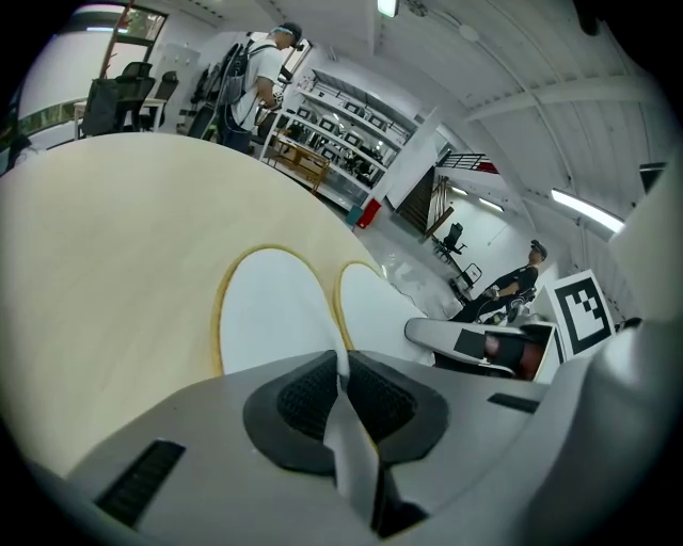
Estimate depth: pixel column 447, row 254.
14 feet.
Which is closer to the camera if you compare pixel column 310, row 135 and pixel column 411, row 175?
Pixel column 310, row 135.
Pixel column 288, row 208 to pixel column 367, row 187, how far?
9 feet.
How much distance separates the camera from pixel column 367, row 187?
8 feet.
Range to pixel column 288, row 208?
1 foot.
